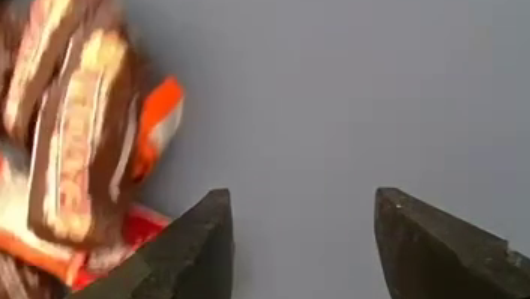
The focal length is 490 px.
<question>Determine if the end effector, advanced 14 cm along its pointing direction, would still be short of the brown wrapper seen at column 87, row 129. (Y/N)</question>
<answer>N</answer>
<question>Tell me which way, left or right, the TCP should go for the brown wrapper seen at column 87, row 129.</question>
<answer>For the brown wrapper seen at column 87, row 129, it's left.</answer>
